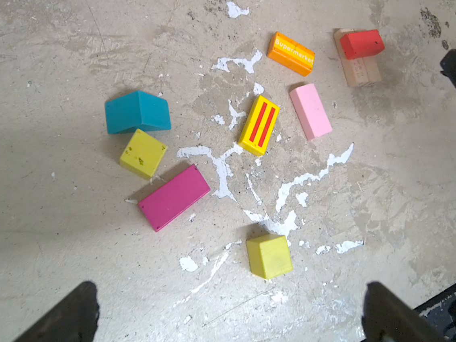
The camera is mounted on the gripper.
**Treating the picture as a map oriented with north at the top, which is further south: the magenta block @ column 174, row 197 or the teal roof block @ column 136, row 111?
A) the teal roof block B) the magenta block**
B) the magenta block

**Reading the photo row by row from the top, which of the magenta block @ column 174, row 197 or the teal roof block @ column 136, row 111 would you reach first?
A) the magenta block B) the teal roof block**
B) the teal roof block

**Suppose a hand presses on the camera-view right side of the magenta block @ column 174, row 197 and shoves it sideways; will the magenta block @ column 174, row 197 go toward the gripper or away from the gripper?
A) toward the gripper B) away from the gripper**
B) away from the gripper

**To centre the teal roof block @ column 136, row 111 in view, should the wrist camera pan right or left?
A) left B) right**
A) left

